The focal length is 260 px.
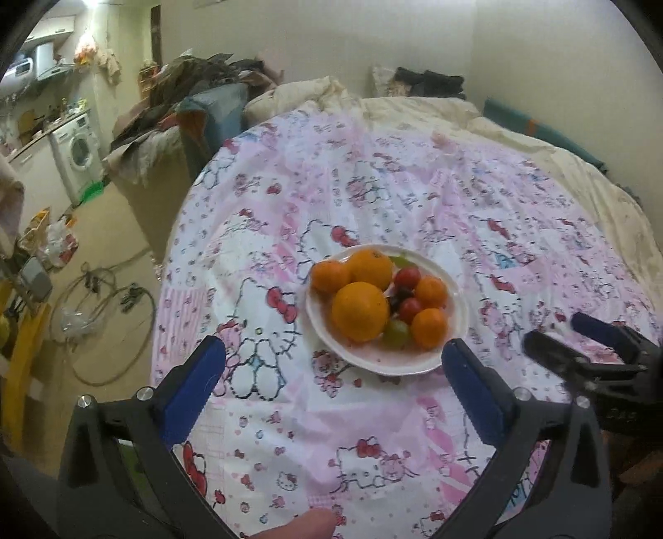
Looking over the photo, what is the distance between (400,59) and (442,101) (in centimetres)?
48.9

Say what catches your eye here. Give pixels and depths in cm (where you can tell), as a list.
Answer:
- washing machine (78, 150)
- pink cartoon-cat bedspread (414, 199): 49.6 cm
- green grape (395, 334): 26.7 cm

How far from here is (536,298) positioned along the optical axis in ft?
1.052

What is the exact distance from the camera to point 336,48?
1.142 meters

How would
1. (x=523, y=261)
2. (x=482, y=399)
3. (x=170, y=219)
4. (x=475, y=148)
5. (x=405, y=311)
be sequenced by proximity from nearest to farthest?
(x=482, y=399)
(x=405, y=311)
(x=523, y=261)
(x=170, y=219)
(x=475, y=148)

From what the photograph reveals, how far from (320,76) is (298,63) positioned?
16.4 cm

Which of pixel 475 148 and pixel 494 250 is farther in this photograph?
pixel 475 148

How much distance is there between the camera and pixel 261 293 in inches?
11.15

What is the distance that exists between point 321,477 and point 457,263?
13.62 inches

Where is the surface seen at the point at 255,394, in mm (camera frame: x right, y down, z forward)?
(-72, 119, 208)

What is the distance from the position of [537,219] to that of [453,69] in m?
1.499

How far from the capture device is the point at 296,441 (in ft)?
0.619

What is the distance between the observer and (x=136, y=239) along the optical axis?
1095 millimetres

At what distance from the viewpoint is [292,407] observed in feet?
0.683

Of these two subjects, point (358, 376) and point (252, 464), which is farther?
point (358, 376)

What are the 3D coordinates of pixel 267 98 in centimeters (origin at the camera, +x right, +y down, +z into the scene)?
(-22.2, -57.3, 71.8)

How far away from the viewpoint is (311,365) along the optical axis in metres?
0.248

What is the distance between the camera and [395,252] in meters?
0.365
